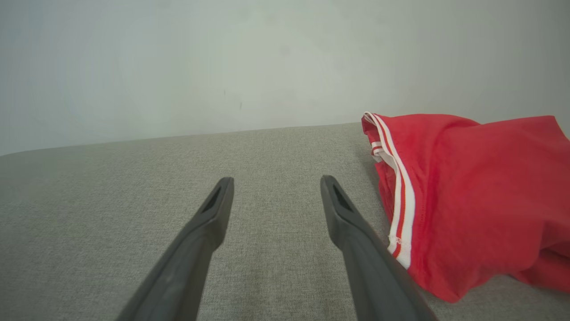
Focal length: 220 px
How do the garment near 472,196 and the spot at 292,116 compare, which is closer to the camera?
the garment near 472,196
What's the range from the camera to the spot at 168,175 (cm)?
about 27.4 cm
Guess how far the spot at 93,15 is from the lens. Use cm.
about 42.9 cm
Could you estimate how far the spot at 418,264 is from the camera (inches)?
about 5.6 in
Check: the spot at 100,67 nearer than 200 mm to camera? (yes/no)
no
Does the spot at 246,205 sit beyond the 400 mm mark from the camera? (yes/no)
no
